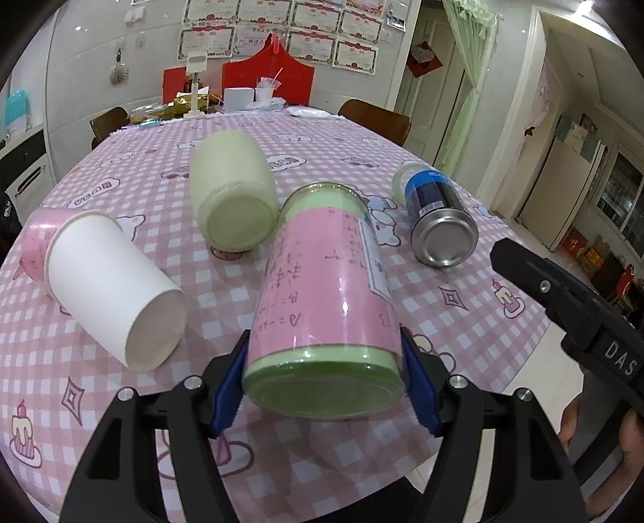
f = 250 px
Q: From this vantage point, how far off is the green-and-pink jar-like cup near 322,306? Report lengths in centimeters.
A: Roughly 8.5 cm.
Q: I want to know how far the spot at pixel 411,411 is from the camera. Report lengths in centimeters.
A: Roughly 12.3 cm.
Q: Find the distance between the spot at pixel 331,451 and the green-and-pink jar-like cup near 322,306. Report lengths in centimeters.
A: Roughly 8.2 cm.
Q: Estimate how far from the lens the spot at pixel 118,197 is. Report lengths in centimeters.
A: Roughly 23.0 cm.
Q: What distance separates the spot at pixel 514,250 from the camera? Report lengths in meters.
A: Roughly 0.092 m.
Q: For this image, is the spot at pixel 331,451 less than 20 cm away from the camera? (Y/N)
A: Y.
